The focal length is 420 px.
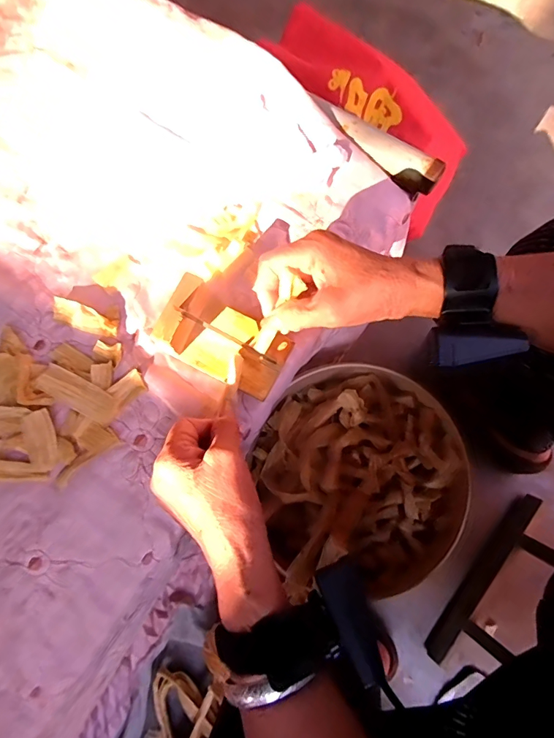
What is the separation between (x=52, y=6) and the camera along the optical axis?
480 millimetres

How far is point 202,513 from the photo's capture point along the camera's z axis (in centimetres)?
27.7

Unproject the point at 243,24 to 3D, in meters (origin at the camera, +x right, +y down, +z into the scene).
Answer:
(-0.083, -0.847, 1.027)

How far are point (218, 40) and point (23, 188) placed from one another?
256 millimetres

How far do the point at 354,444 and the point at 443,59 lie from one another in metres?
0.907

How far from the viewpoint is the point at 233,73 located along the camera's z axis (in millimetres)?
430

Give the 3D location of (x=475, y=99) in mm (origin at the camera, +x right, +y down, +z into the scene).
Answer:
(411, -558, 866)

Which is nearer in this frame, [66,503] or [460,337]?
[460,337]

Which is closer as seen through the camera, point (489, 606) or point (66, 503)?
point (66, 503)

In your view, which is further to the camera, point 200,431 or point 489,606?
point 489,606

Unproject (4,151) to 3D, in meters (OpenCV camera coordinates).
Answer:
(-0.295, -0.235, 0.452)

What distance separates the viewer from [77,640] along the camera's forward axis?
1.134 feet

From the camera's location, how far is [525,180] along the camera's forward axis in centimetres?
81.8

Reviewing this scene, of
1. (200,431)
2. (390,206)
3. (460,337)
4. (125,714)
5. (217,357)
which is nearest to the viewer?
(460,337)

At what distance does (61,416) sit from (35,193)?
9.54 inches

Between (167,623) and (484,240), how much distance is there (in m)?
0.868

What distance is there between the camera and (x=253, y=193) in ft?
1.378

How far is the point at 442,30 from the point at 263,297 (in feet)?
3.169

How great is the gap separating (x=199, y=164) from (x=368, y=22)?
0.784m

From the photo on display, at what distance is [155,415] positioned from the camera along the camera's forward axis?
378 millimetres

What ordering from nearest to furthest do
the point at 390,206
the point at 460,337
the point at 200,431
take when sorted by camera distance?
the point at 460,337
the point at 200,431
the point at 390,206

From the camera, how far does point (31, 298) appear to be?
41.2cm

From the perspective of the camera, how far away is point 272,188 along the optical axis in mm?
417
